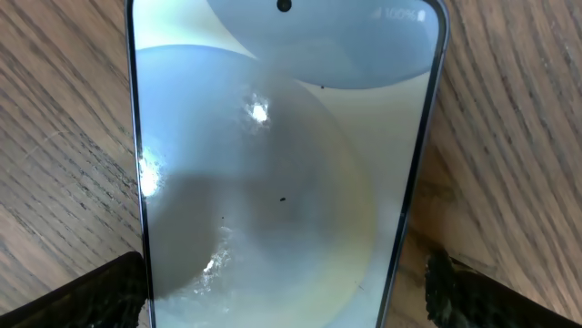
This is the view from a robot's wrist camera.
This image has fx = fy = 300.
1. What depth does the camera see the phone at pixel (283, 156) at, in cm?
8.8 centimetres
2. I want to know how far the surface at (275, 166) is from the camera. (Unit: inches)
3.5 inches
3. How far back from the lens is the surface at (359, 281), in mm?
100 millimetres
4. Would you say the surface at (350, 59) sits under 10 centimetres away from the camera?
yes
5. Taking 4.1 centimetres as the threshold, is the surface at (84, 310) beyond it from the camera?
yes
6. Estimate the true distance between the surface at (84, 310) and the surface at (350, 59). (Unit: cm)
9.1 centimetres
